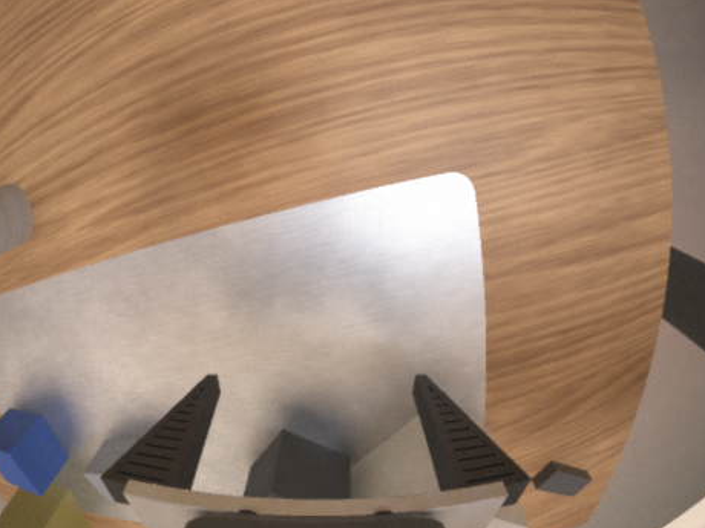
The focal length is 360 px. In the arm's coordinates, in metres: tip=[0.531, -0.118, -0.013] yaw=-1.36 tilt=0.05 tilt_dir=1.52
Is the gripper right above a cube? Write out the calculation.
Cube: pixel (299, 470)
Spot straight below the gripper: (319, 346)
Offset right in the picture ≈ -0.010 m
Offset up in the picture ≈ -0.065 m
Picture right, in the arm's axes = (cos(yaw), sin(yaw)) = (cos(-1.36), sin(-1.36)) = (0.209, -0.978)
Picture up, in the arm's axes = (-sin(yaw), cos(yaw)) = (0.978, 0.209)
Move = offset right × picture right + offset up × picture up = -0.010 × (0.209, -0.978) + (-0.065) × (0.978, 0.209) = (-0.066, -0.004) m
New position = tip + move = (0.531, -0.118) + (-0.066, -0.004) = (0.465, -0.122) m
Length of the move = √((-0.066)² + (-0.004)²) = 0.066 m
Lined up (within 0.02 m)? 0.066 ≥ 0.02, so no
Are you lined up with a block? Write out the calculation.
Block: pixel (561, 479)
Spot straight below the gripper: (319, 346)
Offset right in the picture ≈ 0.181 m
Offset up in the picture ≈ -0.123 m
Picture right, in the arm's axes = (cos(yaw), sin(yaw)) = (cos(-1.36), sin(-1.36)) = (0.209, -0.978)
Picture up, in the arm's axes = (-sin(yaw), cos(yaw)) = (0.978, 0.209)
Move = offset right × picture right + offset up × picture up = 0.181 × (0.209, -0.978) + (-0.123) × (0.978, 0.209) = (-0.082, -0.203) m
New position = tip + move = (0.531, -0.118) + (-0.082, -0.203) = (0.449, -0.321) m
Length of the move = √((-0.082)² + (-0.203)²) = 0.219 m
Lined up (within 0.02 m)? 0.219 ≥ 0.02, so no
